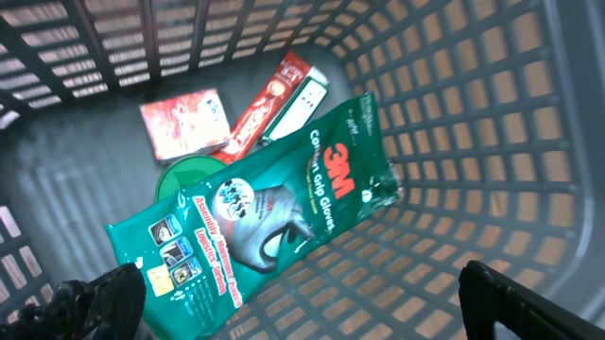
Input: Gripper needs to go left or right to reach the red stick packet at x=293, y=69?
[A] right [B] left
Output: B
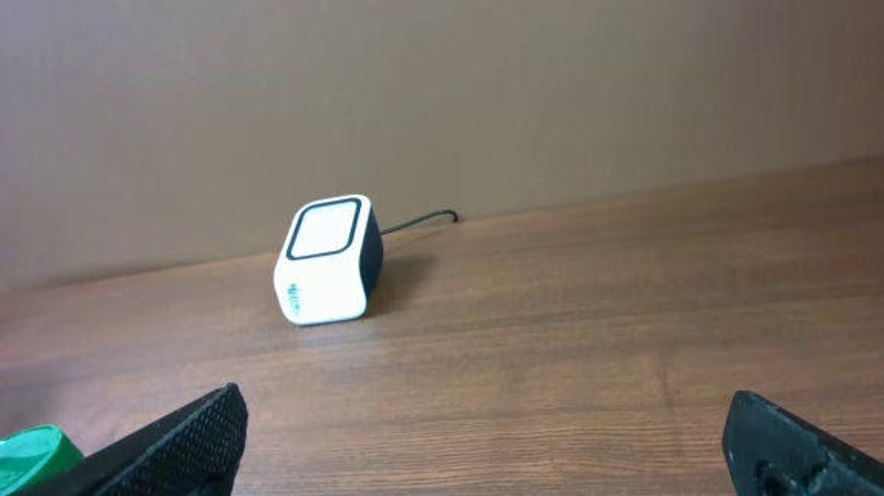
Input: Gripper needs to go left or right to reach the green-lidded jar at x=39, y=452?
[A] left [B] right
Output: A
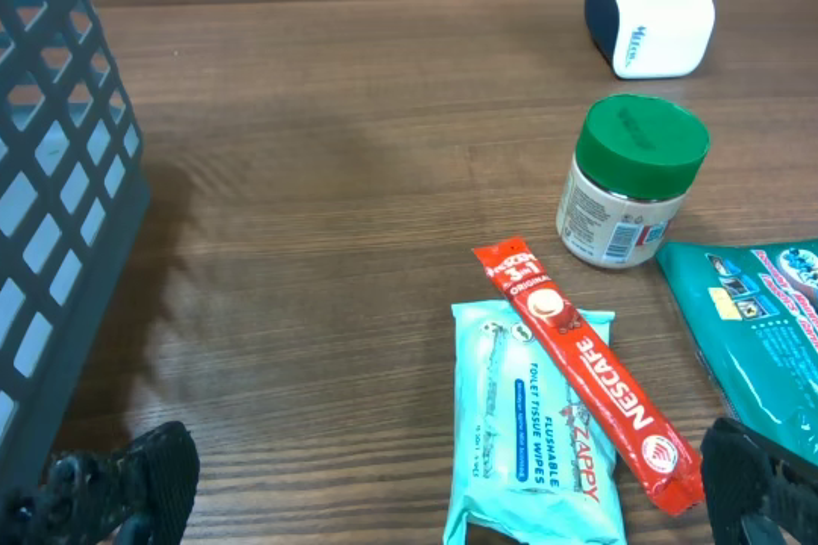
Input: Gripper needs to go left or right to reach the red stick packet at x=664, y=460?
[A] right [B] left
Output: A
